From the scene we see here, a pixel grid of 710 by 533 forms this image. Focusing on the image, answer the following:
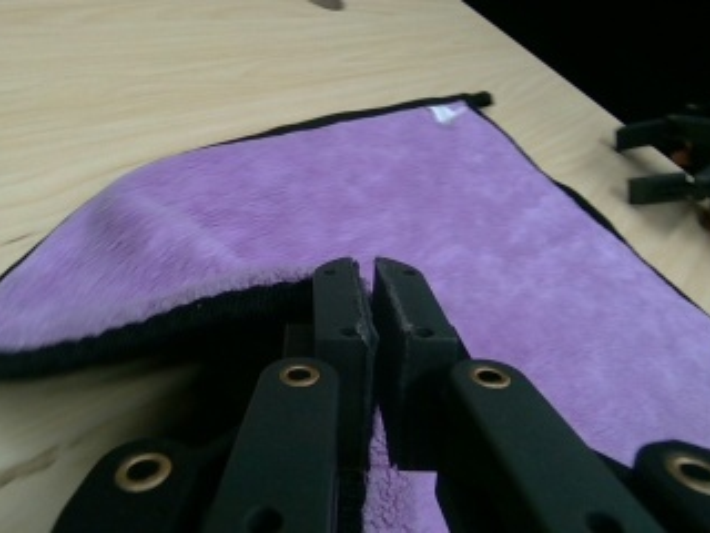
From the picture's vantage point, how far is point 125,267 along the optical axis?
6.66 inches

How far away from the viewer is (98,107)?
237 mm

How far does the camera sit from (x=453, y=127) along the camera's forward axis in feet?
1.19

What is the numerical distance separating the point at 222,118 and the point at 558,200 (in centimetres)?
23.8

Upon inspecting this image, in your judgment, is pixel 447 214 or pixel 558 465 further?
pixel 447 214

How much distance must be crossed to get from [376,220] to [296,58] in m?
0.17

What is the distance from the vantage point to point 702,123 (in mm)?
434

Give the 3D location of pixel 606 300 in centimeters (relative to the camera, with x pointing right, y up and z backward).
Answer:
(15.0, -2.1, -29.7)

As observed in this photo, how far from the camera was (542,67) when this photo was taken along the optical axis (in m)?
0.56

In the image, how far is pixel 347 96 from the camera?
0.34 m

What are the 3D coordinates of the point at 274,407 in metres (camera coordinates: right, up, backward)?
(-0.011, -0.019, -0.064)

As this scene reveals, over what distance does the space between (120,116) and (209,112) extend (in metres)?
0.05

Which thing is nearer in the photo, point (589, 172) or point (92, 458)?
point (92, 458)

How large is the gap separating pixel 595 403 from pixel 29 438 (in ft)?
0.77

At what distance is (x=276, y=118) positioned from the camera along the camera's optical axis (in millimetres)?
292

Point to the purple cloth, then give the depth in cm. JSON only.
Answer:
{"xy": [384, 209], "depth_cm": 26.9}

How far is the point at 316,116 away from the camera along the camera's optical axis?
0.31m

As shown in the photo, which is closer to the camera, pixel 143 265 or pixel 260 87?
pixel 143 265
